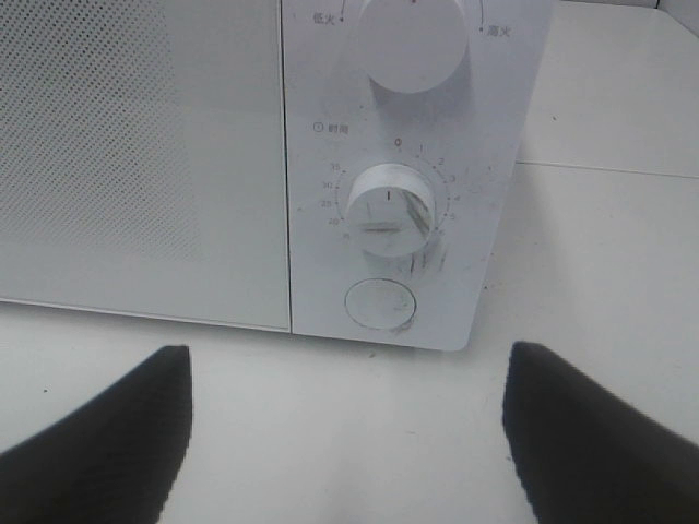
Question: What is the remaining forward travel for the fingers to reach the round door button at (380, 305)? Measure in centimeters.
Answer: approx. 14.5 cm

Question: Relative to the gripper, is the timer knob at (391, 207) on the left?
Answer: no

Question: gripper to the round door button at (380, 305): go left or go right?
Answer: right

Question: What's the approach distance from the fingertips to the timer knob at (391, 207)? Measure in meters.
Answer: approx. 0.108 m

